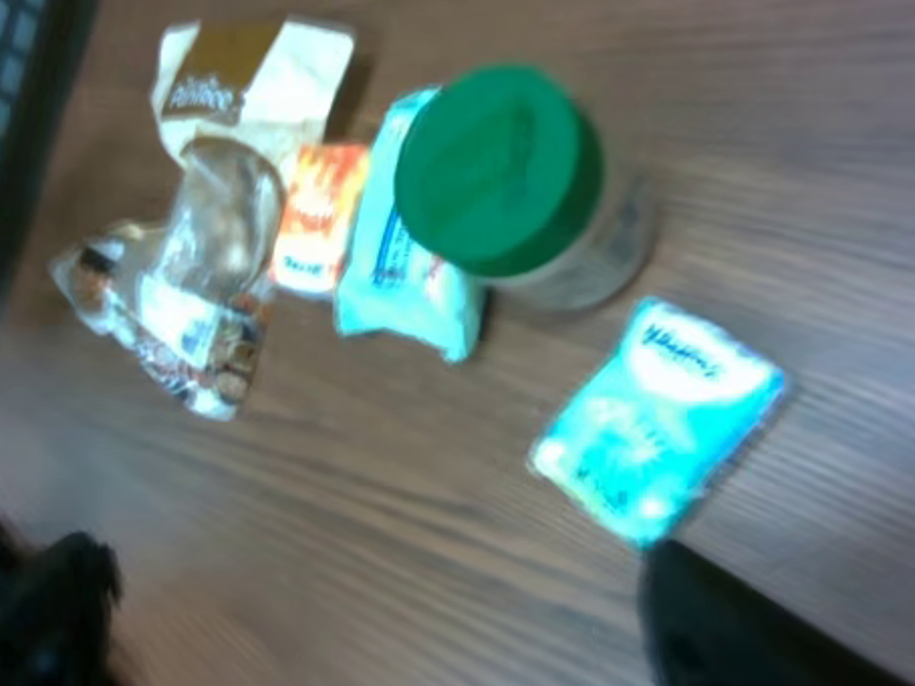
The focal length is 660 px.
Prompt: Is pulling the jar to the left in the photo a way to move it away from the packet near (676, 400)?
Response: yes

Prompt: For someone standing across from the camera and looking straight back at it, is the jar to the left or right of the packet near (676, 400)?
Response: right

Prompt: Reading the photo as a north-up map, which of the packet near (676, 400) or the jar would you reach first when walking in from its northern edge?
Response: the jar

